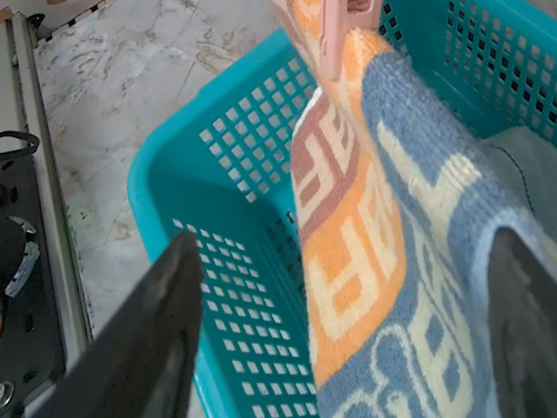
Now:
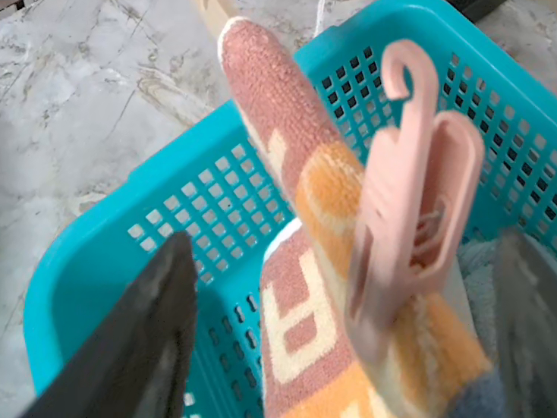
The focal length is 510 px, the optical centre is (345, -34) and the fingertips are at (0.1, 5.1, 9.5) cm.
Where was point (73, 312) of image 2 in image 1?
[166, 194]
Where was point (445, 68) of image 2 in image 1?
[450, 4]
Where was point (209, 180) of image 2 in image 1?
[260, 98]
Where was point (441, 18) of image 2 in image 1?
out of view
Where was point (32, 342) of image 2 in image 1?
[139, 213]
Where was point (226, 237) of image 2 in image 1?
[276, 152]
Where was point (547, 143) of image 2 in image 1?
[540, 51]
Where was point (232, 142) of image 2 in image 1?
[276, 65]
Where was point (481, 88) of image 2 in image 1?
[477, 11]
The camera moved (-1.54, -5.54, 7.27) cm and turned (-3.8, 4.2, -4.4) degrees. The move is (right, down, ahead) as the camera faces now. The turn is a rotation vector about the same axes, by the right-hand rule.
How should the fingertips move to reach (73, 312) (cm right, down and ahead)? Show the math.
Match in image 1: (166, 194)
Lens distortion: small
With the camera's turn undone = (166, 194) rotated by (3.8, -4.2, 4.4) degrees = (112, 145)
Shift in y = 145 - 312 = -167 px
Pixels from centre = 145 - (-34) = 179 px
Depth = (focal length × move down - pixels from centre × move ahead) / shift = (510 × (-5.54) - 179 × 7.27) / (-167) = (-2825.4 - 1301.33) / (-167) = -4126.73 / (-167) = 24.7 cm
Right of the camera ≈ -13.1 cm
Down from the camera ≈ 15.7 cm
Offset = (right, down, depth) - fingertips = (-13.1, 15.7, 24.7) - (0.1, 5.1, 9.5) = (-13.2, 10.6, 15.2) cm
If I closed now, would that point be between the fingertips? no
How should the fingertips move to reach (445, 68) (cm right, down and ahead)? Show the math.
Match in image 1: (450, 4)
Lens distortion: small
With the camera's turn undone = (450, 4) rotated by (3.8, -4.2, 4.4) degrees = (409, -24)
Shift in y = -24 - 68 = -92 px
Pixels from centre = -24 - (-34) = 10 px
Depth = (focal length × move down - pixels from centre × move ahead) / shift = (510 × (-5.54) - 10 × 7.27) / (-92) = (-2825.4 - 72.7) / (-92) = -2898.1 / (-92) = 31.5 cm
Right of the camera ≈ 6.2 cm
Down from the camera ≈ 5.9 cm
Offset = (right, down, depth) - fingertips = (6.2, 5.9, 31.5) - (0.1, 5.1, 9.5) = (6.1, 0.8, 22.0) cm
If I closed now, would that point be between the fingertips? no
